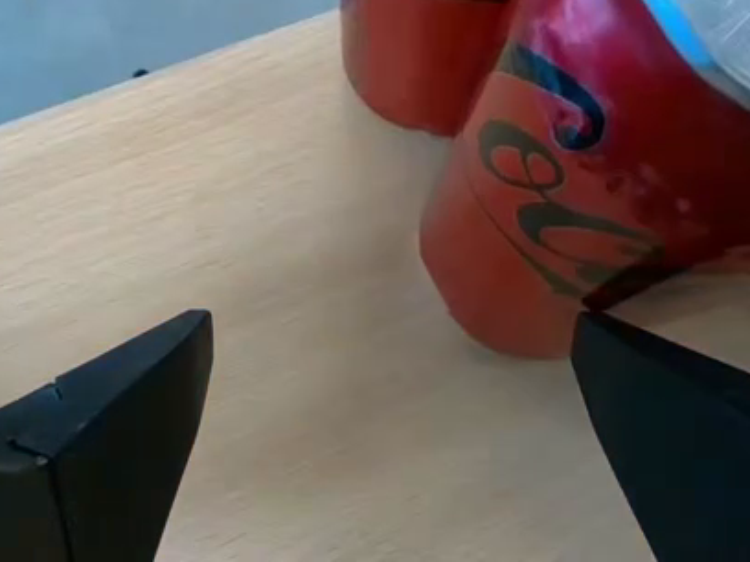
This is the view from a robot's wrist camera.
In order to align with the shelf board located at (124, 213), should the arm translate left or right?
left

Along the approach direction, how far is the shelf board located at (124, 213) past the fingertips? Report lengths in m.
~0.080 meters

